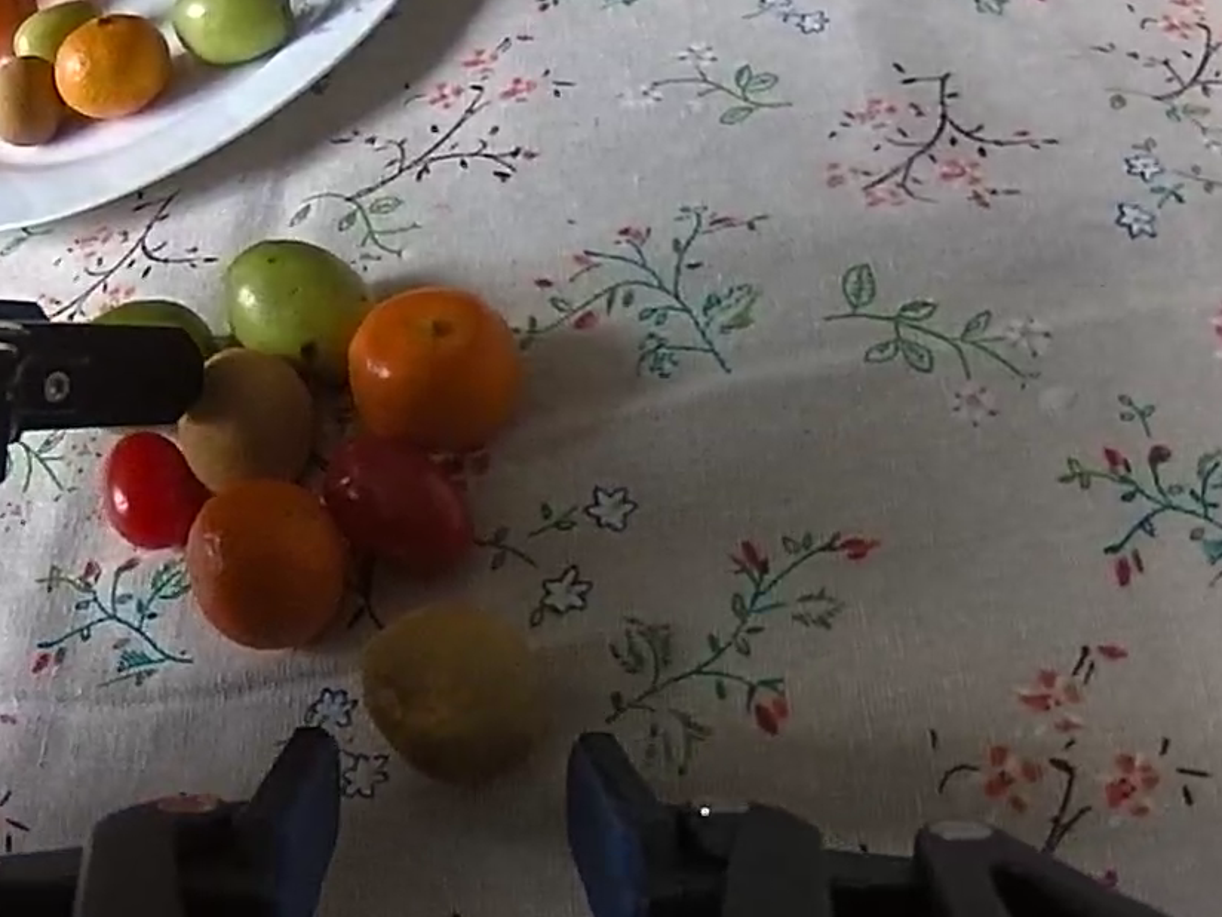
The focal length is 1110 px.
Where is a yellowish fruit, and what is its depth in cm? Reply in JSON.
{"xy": [451, 693], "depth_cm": 16.6}
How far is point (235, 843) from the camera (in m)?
0.101
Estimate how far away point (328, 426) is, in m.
0.226
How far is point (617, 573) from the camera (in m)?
0.196
